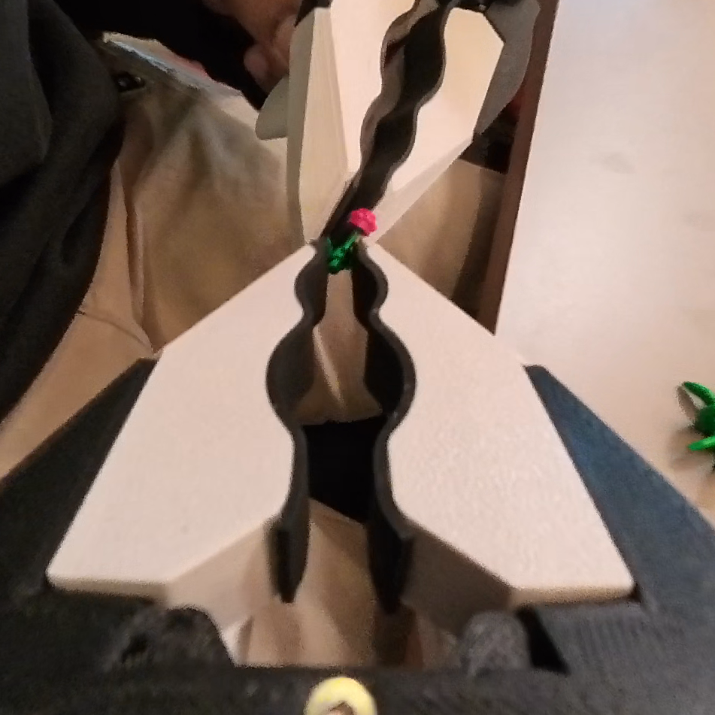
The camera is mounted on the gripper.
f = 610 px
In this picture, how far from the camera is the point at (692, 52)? 314 millimeters
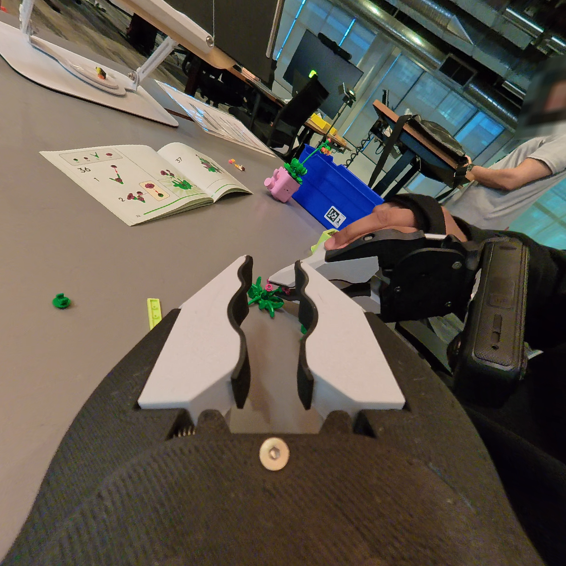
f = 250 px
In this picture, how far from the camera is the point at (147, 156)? 296 millimeters
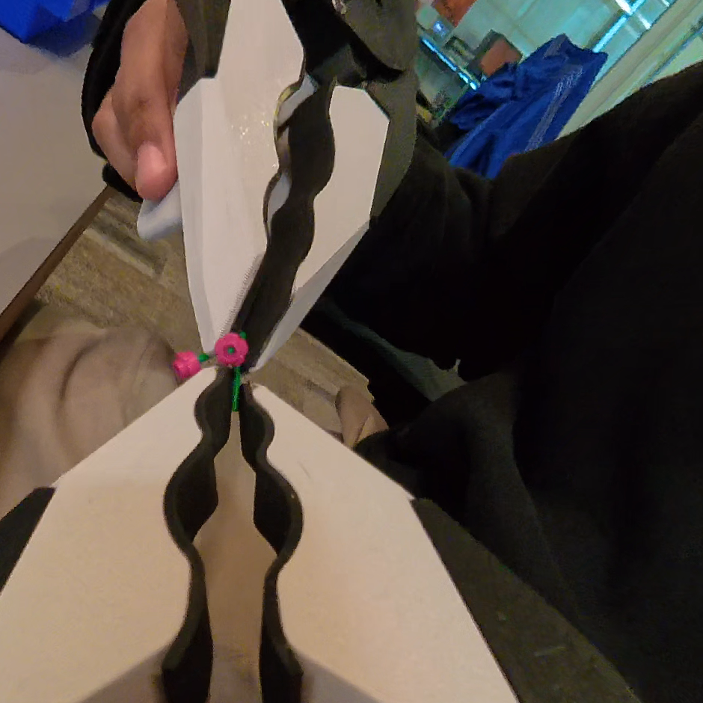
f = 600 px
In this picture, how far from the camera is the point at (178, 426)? 107 millimeters
